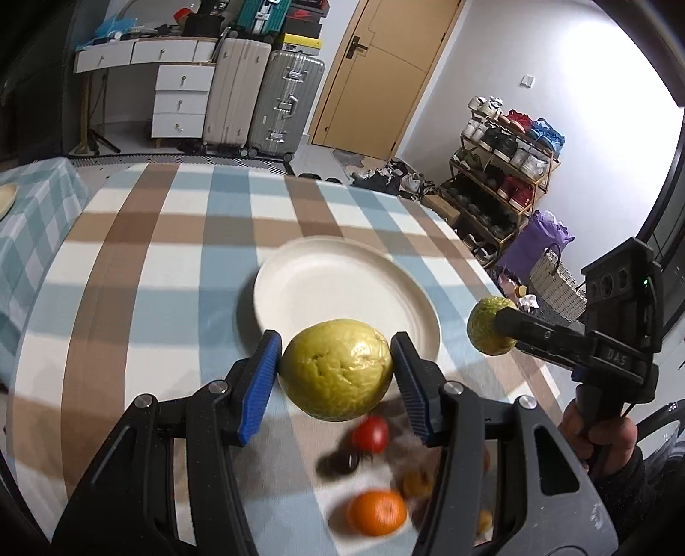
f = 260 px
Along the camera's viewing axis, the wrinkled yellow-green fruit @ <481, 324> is 17.3 cm out.
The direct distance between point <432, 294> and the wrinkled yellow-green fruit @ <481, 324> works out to 18.7 cm.
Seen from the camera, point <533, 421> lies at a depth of 5.2 cm.
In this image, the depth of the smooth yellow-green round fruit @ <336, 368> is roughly 9.6 cm.
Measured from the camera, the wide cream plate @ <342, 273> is 31.5 cm away.
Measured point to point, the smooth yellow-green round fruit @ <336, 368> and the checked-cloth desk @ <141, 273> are 23.5 cm apart.
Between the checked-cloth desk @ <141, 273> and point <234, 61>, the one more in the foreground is the checked-cloth desk @ <141, 273>.
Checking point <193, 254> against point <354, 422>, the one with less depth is point <354, 422>.
